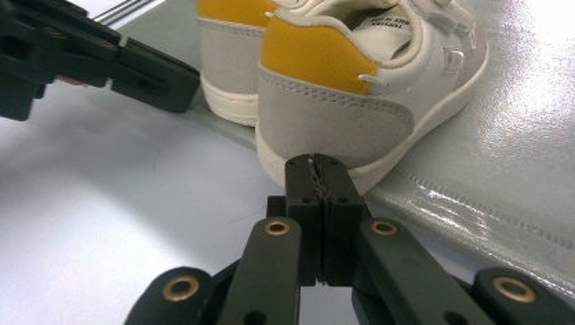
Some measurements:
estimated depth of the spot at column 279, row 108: 3.7 inches
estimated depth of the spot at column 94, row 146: 7.2 inches
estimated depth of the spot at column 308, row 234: 3.0 inches
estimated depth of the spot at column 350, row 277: 3.1 inches
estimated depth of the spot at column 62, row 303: 5.0 inches
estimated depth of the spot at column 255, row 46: 5.6 inches
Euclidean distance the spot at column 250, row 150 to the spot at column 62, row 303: 4.3 inches
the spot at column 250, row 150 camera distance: 6.6 inches
